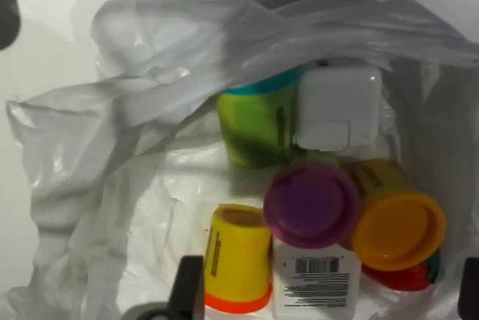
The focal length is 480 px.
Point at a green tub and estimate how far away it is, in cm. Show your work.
Location: (257, 125)
Edges: (222, 135), (297, 113)
Size in pixels = sqrt((297 - 222)**2 + (135 - 113)**2) = 78 px
Physical size ~ 4.1 cm
Distance from the camera = focal length * physical size / size in pixels = 480 * 4.1 / 78 = 25.2 cm
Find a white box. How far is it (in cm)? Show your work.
Location: (340, 106)
Edges: (337, 153), (342, 68)
Size in pixels = sqrt((342 - 337)**2 + (153 - 68)**2) = 85 px
Physical size ~ 4.5 cm
Distance from the camera = focal length * physical size / size in pixels = 480 * 4.5 / 85 = 25.4 cm
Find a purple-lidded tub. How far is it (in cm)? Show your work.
Location: (313, 205)
Edges: (264, 214), (359, 196)
Size in pixels = sqrt((359 - 264)**2 + (214 - 196)**2) = 97 px
Physical size ~ 5.1 cm
Distance from the camera = focal length * physical size / size in pixels = 480 * 5.1 / 97 = 25.2 cm
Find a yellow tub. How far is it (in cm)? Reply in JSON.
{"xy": [238, 259], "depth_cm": 28.8}
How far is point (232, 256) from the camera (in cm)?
28.7
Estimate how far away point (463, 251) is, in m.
0.269
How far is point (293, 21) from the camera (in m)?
0.181
